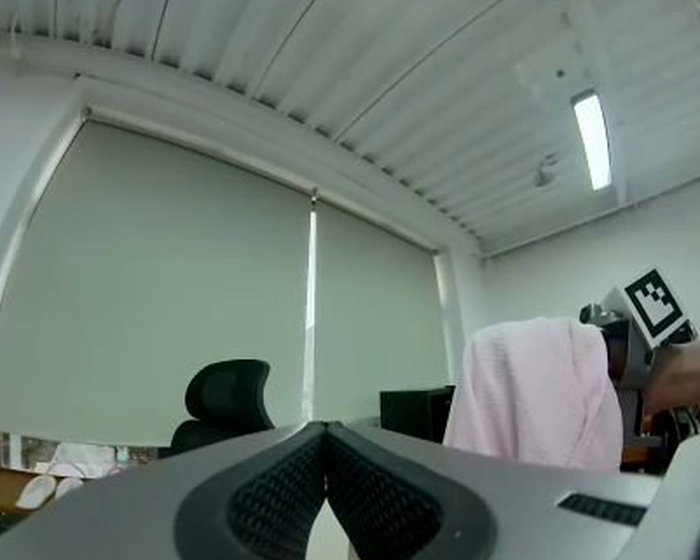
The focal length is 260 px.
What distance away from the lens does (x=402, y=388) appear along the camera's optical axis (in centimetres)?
220.7

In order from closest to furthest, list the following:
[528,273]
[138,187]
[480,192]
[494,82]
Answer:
[138,187]
[494,82]
[480,192]
[528,273]

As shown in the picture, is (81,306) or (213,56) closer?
(81,306)

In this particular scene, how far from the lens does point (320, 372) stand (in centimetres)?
170.9

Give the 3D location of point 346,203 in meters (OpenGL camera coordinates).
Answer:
(-0.025, 0.687, -2.311)

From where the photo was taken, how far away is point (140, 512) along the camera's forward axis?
0.05 metres

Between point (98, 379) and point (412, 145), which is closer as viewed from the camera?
point (98, 379)

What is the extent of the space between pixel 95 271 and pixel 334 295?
1.55 meters

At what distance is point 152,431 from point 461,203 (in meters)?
3.44

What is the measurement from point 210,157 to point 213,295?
1.01m

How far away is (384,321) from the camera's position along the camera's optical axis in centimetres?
228.7

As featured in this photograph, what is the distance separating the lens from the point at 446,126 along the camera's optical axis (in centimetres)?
195.6

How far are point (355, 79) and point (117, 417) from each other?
241.9 centimetres

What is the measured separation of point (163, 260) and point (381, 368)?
1.76 metres

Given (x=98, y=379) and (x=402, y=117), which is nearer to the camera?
(x=98, y=379)

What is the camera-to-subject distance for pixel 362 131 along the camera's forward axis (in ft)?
6.57

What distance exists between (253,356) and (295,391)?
361 millimetres

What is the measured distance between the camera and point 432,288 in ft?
9.85

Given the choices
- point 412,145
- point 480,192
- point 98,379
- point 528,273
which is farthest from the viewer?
point 528,273

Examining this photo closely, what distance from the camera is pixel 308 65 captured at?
1.44 m

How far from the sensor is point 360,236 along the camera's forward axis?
2.41m

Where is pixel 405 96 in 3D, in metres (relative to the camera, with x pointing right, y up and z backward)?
(0.425, 1.326, -1.704)

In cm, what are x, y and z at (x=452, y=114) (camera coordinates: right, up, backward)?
(82.3, 129.7, -184.5)
